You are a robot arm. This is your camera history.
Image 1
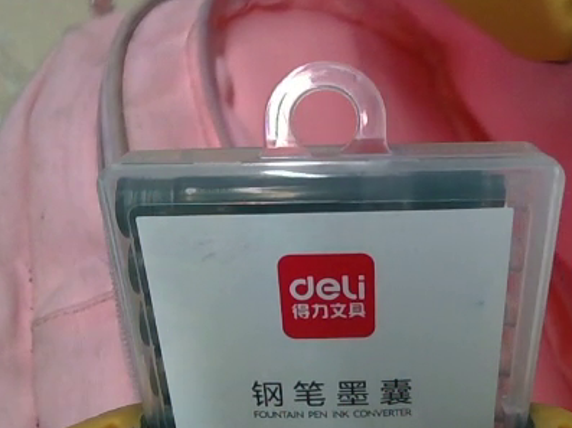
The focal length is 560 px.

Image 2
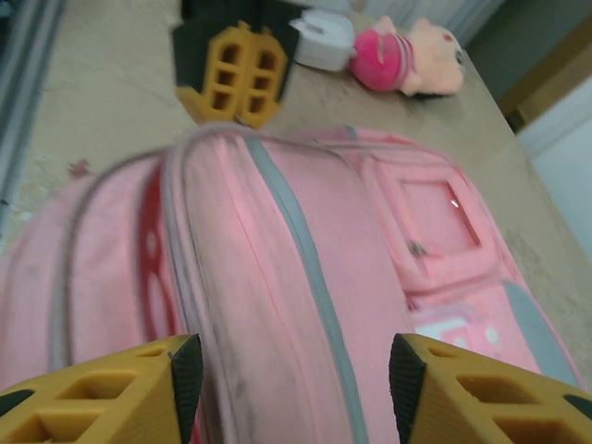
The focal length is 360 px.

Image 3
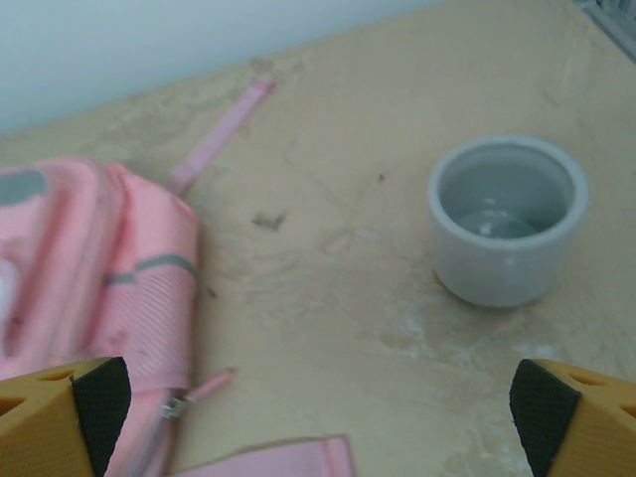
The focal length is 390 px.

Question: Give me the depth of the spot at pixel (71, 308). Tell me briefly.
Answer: Roughly 246mm.

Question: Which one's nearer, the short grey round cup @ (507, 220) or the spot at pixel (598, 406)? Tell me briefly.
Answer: Should be the spot at pixel (598, 406).

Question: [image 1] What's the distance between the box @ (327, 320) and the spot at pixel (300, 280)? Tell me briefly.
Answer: Looks like 7mm.

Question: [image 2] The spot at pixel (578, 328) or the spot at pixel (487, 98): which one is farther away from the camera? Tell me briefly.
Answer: The spot at pixel (487, 98), by depth.

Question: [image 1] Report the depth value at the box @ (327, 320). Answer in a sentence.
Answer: It's about 73mm away.

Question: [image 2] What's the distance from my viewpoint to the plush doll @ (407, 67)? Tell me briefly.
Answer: Estimated at 500mm.

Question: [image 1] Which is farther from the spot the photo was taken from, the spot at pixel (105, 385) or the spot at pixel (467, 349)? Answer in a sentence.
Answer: The more distant is the spot at pixel (105, 385).

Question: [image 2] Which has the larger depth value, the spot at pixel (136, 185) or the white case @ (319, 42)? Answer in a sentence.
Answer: The white case @ (319, 42) is the more distant one.

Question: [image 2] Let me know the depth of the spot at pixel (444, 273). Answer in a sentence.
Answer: It's about 283mm away.

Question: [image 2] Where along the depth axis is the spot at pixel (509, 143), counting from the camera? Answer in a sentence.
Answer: Its depth is about 628mm.

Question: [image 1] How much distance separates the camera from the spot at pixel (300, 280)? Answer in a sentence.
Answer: I'd say 71mm.

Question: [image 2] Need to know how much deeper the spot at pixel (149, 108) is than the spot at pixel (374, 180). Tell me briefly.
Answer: About 61mm.

